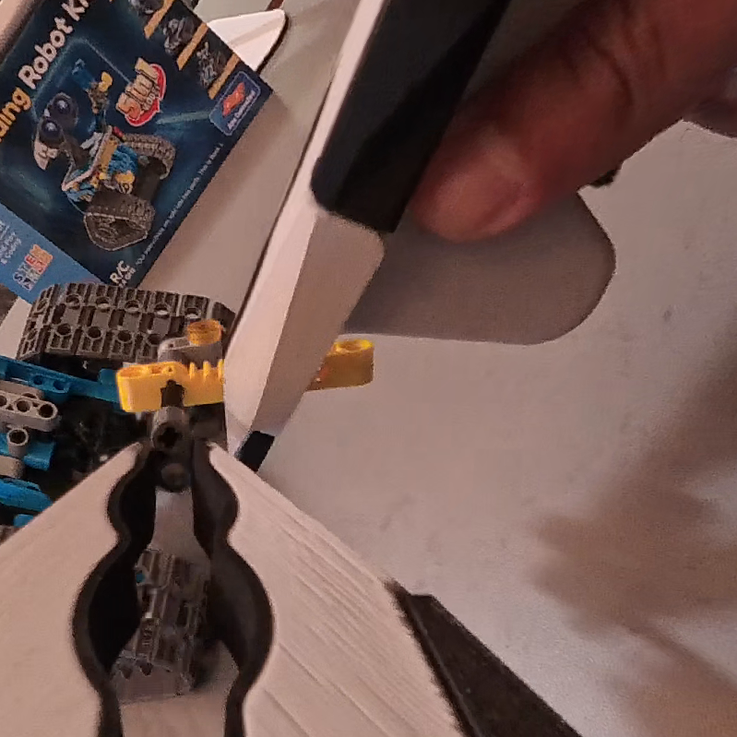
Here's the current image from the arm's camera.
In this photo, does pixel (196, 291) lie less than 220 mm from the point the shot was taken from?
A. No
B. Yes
A
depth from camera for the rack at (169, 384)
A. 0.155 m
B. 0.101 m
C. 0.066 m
A
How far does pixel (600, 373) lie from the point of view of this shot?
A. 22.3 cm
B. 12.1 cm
A
